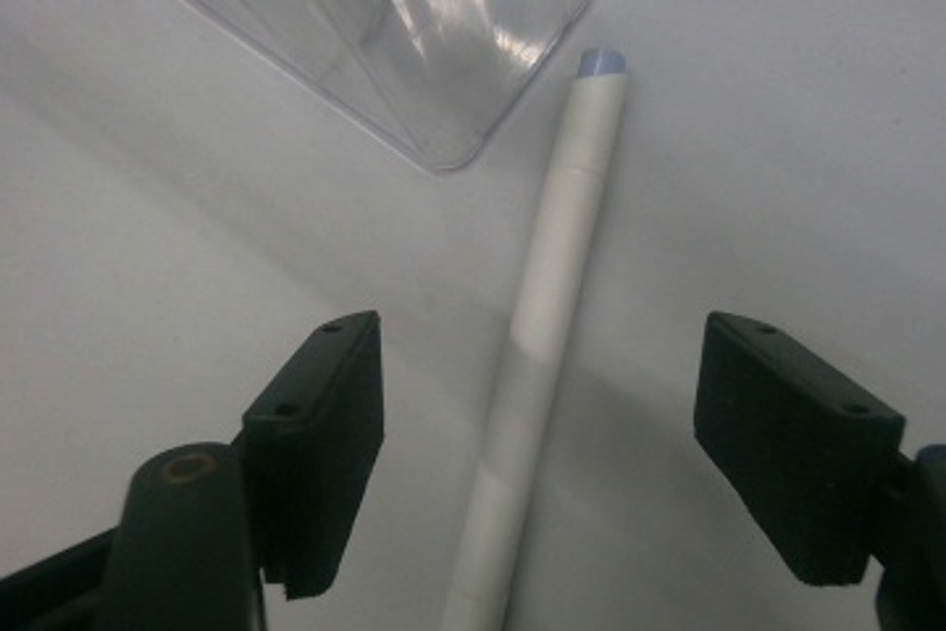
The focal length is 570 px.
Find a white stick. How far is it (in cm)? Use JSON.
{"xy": [545, 298], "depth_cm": 12.1}
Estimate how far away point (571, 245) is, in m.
0.122
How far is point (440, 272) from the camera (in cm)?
13.5
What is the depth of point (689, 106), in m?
0.131
